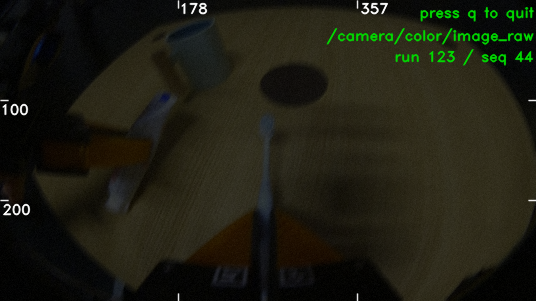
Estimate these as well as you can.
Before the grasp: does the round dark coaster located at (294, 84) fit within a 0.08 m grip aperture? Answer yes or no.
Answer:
No.
